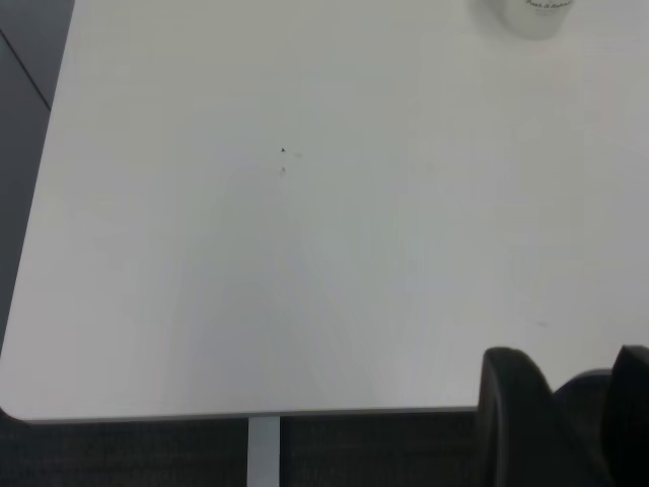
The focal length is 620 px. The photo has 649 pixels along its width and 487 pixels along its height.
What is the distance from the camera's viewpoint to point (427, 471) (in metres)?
1.193

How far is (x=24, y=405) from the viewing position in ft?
1.525

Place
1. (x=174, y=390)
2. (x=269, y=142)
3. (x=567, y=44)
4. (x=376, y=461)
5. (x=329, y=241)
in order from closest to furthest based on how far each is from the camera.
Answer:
(x=174, y=390) < (x=329, y=241) < (x=269, y=142) < (x=567, y=44) < (x=376, y=461)

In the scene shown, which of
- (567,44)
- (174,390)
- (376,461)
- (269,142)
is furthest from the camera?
(376,461)

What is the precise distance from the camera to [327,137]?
569 millimetres

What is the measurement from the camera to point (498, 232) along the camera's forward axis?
1.711ft

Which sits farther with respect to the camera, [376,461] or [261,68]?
[376,461]

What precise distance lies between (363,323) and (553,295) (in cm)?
15.2

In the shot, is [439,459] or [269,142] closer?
[269,142]

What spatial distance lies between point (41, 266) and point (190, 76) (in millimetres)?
226

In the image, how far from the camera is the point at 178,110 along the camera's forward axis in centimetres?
58.6

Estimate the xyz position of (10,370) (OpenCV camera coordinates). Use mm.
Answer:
(-243, 91, 477)

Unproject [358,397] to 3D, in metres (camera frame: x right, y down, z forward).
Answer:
(0.020, 0.109, 0.462)

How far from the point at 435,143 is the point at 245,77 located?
194mm

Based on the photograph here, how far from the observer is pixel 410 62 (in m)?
0.608

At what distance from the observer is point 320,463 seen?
120.2 centimetres

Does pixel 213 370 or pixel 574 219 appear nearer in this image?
pixel 213 370

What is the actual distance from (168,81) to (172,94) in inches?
0.70

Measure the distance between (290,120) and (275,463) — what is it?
748mm

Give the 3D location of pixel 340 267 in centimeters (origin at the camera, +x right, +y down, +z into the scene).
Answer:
(0.7, 1.4, 50.9)

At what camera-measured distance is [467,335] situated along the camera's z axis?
481mm

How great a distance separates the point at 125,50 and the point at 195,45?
0.069m

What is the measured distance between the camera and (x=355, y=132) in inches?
22.48
